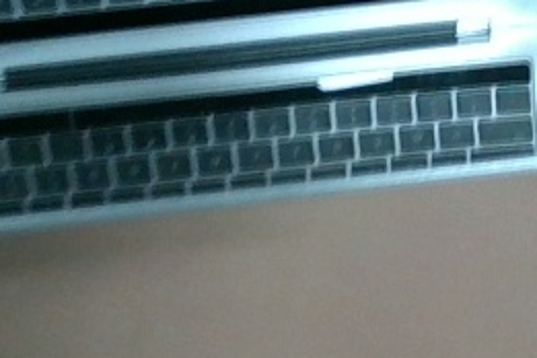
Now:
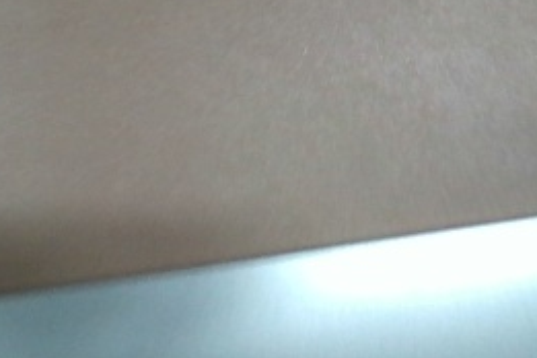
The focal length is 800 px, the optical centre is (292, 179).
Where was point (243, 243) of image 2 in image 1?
out of view
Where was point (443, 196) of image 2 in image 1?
out of view
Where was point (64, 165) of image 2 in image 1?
out of view
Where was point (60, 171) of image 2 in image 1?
out of view
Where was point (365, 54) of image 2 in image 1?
out of view
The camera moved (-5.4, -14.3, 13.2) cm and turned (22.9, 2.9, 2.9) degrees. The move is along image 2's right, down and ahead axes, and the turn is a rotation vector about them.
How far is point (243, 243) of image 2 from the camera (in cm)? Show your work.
Same point in image 1: out of view, so can't triangulate
Depth ~ 21.8 cm
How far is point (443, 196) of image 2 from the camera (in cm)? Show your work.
Same point in image 1: out of view, so can't triangulate
Depth ~ 22.6 cm
